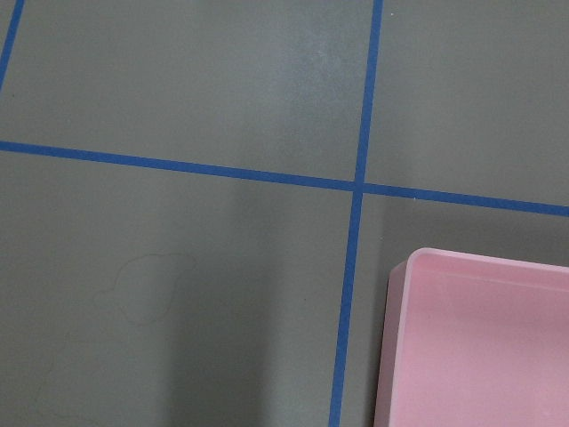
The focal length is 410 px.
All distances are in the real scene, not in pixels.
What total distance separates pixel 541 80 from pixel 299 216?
0.965ft

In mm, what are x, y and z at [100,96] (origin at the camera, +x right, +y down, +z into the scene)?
(-199, -125, 443)

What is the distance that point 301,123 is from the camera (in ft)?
1.418

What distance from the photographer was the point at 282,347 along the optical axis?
397 mm

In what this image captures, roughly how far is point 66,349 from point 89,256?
9.2 centimetres

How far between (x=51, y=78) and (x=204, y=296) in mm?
292

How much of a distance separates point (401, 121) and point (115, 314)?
0.350 m

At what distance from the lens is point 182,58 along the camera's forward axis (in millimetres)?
447

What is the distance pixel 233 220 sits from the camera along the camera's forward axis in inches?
16.45

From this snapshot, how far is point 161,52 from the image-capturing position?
44.9 centimetres

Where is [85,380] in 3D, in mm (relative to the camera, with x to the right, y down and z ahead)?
(-193, 163, 397)

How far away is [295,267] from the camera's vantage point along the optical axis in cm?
40.9

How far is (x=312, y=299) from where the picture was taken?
1.322ft

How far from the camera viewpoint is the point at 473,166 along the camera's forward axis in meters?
0.419

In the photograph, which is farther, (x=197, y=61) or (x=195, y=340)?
(x=197, y=61)

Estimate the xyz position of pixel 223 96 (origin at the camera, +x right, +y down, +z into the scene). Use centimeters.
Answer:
(-6.6, -12.4, 43.9)

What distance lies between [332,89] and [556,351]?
337 mm

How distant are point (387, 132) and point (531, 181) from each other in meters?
0.152

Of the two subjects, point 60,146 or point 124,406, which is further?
point 60,146

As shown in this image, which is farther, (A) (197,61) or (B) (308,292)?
(A) (197,61)

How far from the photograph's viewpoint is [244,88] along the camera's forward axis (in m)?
0.440
